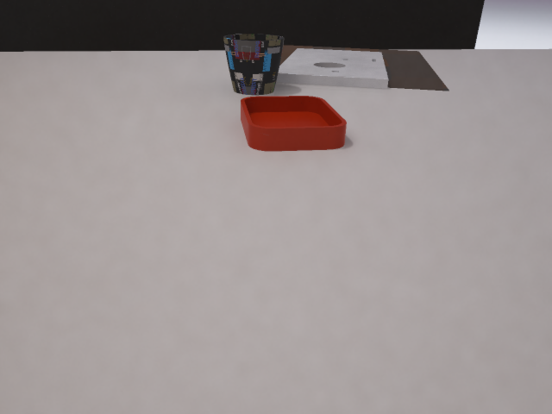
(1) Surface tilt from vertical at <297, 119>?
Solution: 90 degrees
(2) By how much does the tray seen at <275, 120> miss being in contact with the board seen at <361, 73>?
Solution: 12.6 centimeters
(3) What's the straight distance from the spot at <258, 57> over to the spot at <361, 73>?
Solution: 14.1 centimeters
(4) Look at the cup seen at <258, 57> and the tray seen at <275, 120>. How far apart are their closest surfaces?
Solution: 7.1 centimeters
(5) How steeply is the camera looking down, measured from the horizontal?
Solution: 26 degrees
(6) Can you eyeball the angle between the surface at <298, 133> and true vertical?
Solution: 0 degrees
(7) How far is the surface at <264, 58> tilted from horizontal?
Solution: 81 degrees
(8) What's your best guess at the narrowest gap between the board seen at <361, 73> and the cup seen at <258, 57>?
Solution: 2.3 centimeters
